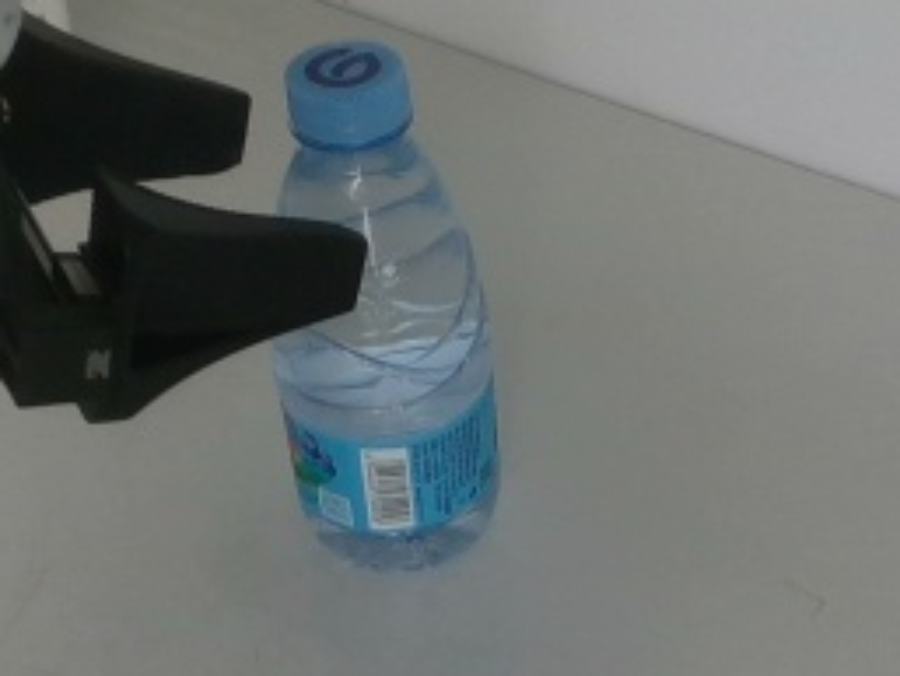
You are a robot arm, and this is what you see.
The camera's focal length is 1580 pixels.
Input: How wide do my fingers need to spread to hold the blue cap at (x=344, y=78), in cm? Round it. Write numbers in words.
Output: Three centimetres.
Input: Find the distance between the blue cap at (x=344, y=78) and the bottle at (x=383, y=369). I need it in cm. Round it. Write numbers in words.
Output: Eight centimetres.
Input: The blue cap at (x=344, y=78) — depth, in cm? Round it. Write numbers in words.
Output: Forty centimetres.
